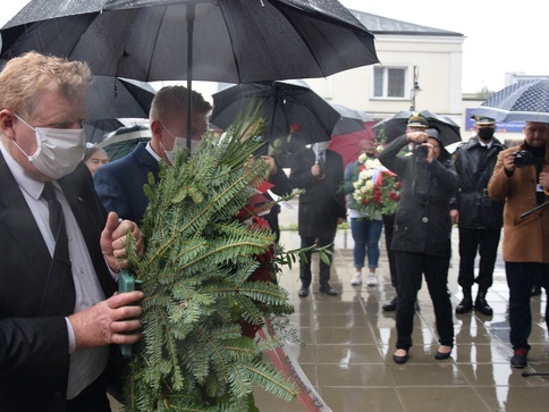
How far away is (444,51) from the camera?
115ft

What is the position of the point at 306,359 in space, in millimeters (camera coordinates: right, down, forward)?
(296, 1405, 6091)

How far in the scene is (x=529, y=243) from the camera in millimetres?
5694

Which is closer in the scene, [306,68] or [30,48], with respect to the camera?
[30,48]

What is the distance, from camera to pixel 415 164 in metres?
6.07

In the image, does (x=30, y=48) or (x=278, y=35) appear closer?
(x=30, y=48)

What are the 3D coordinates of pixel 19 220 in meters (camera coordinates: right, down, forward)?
(-0.76, 0.04, 1.94)

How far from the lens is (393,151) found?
608cm

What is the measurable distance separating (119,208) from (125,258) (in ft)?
3.18

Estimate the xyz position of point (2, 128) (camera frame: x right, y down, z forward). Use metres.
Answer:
(-0.83, -0.24, 2.01)

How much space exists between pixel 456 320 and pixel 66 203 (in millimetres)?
6123

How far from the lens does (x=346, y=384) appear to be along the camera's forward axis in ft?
17.9

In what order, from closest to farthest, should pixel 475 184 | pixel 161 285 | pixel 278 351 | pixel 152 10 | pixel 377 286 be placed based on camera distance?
pixel 161 285
pixel 278 351
pixel 152 10
pixel 475 184
pixel 377 286

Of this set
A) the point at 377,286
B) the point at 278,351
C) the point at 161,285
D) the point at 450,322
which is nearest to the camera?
the point at 161,285

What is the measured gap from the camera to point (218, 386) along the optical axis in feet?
6.17

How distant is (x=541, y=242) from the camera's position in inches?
223

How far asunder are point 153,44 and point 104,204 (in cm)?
110

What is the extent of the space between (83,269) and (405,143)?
445cm

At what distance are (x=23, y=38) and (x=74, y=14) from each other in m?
0.67

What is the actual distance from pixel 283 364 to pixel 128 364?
0.86 m

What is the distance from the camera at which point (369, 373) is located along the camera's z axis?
18.7ft

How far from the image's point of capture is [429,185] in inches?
234
